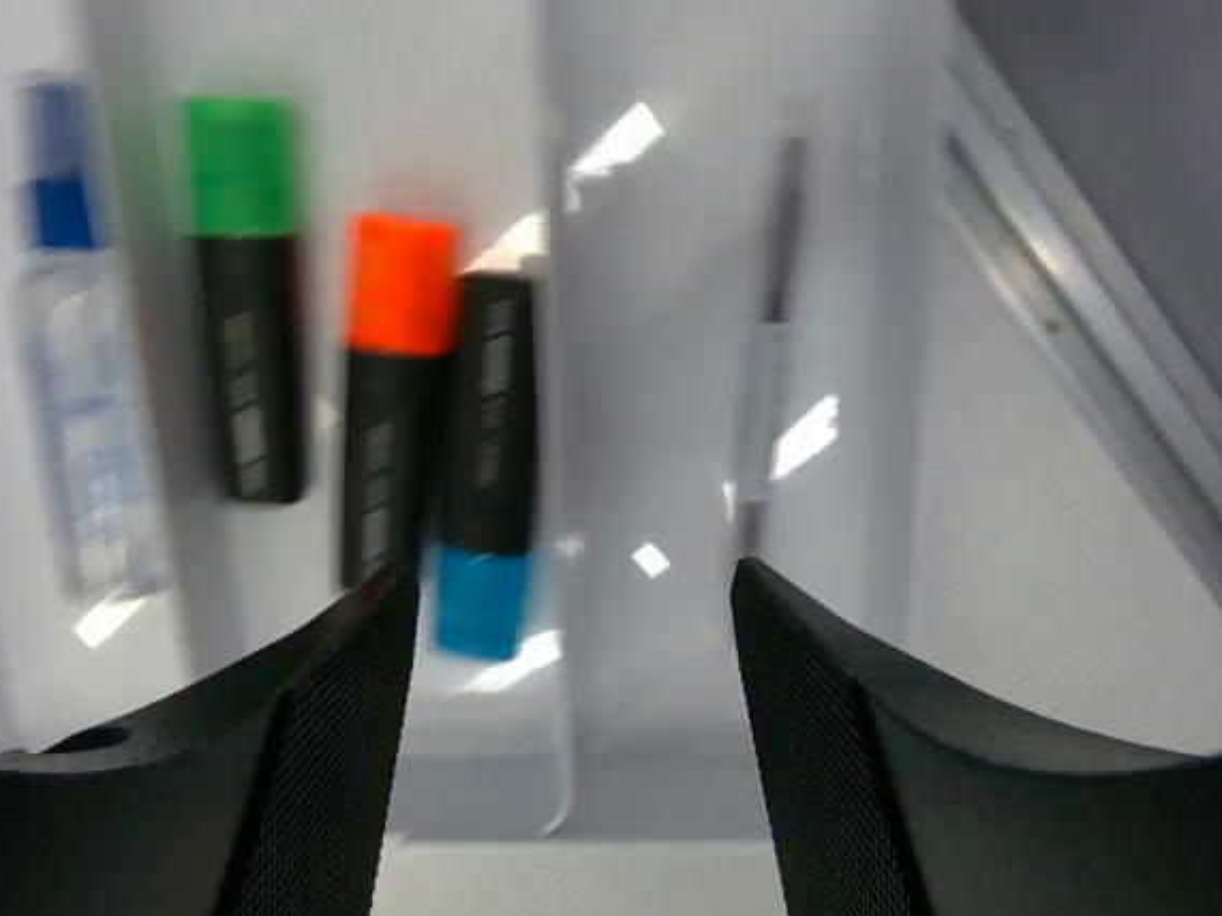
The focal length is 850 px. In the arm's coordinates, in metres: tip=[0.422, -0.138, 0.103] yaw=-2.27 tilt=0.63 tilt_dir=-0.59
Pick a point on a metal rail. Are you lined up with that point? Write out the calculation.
Metal rail: pixel (1081, 382)
Going straight down, the gripper lands at: (604, 444)
Offset right in the image: about 0.136 m
Offset up in the image: about 0.016 m
Image right, in the arm's axes = (cos(yaw), sin(yaw)) = (cos(-2.27), sin(-2.27)) = (-0.644, -0.765)
Image up, in the arm's axes = (-sin(yaw), cos(yaw)) = (0.765, -0.644)
Move = offset right * image right + offset up * image up = 0.136 * (-0.644, -0.765) + 0.016 * (0.765, -0.644) = (-0.075, -0.114) m
Goal = tip + move = (0.422, -0.138) + (-0.075, -0.114) = (0.347, -0.252) m
Distance to move = sqrt((-0.075)^2 + (-0.114)^2) = 0.136 m
Lined up (within 0.02 m)? 0.136 >= 0.02, so no
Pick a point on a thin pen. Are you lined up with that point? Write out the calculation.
Thin pen: pixel (769, 371)
Going straight down, the gripper lands at: (604, 444)
Offset right in the image: about 0.044 m
Offset up in the image: about 0.020 m
Image right, in the arm's axes = (cos(yaw), sin(yaw)) = (cos(-2.27), sin(-2.27)) = (-0.644, -0.765)
Image up, in the arm's axes = (-sin(yaw), cos(yaw)) = (0.765, -0.644)
Move = offset right * image right + offset up * image up = 0.044 * (-0.644, -0.765) + 0.020 * (0.765, -0.644) = (-0.013, -0.047) m
Goal = tip + move = (0.422, -0.138) + (-0.013, -0.047) = (0.409, -0.185) m
Distance to move = sqrt((-0.013)^2 + (-0.047)^2) = 0.049 m
Lined up (within 0.02 m)? 0.049 >= 0.02, so no
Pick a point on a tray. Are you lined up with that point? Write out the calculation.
Tray: pixel (589, 60)
Going straight down, the gripper lands at: (604, 444)
Offset right in the image: about -0.004 m
Offset up in the image: about 0.098 m
Image right, in the arm's axes = (cos(yaw), sin(yaw)) = (cos(-2.27), sin(-2.27)) = (-0.644, -0.765)
Image up, in the arm's axes = (-sin(yaw), cos(yaw)) = (0.765, -0.644)
Move = offset right * image right + offset up * image up = -0.004 * (-0.644, -0.765) + 0.098 * (0.765, -0.644) = (0.078, -0.060) m
Goal = tip + move = (0.422, -0.138) + (0.078, -0.060) = (0.500, -0.198) m
Distance to move = sqrt(0.078^2 + (-0.060)^2) = 0.098 m
Lined up (within 0.02 m)? 0.098 >= 0.02, so no
